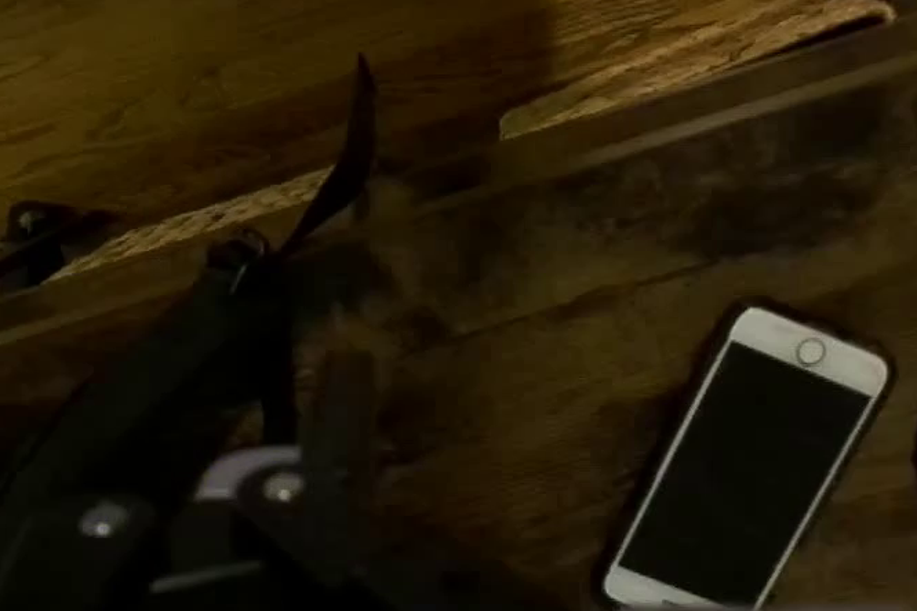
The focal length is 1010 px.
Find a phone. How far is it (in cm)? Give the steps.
Pixel: (748, 459)
Opposite edges: (665, 438), (816, 514)
Apparent size = √((816 - 665)² + (514 - 438)²) = 169 px
Real size ≈ 6.8 cm
Distance = focal length · real size / apparent size = 1010 · 6.8 / 169 = 40.6 cm
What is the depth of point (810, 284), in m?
0.387
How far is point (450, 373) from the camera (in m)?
0.401
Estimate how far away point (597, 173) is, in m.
0.377
